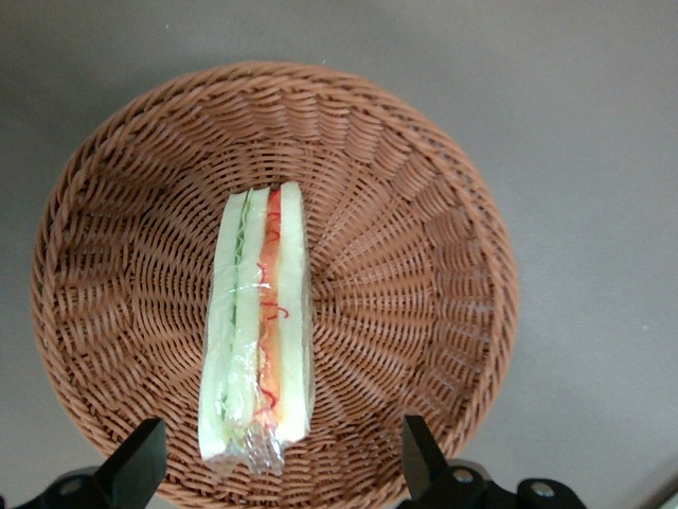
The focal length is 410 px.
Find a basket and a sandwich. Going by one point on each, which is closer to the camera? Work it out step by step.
Basket: at (424, 276), depth ~ 28.5 cm
Sandwich: at (260, 318), depth ~ 20.4 cm
Depths: 20.4 < 28.5
Closer: sandwich
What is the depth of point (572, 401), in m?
0.320
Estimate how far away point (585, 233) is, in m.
0.295
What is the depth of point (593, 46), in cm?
27.1
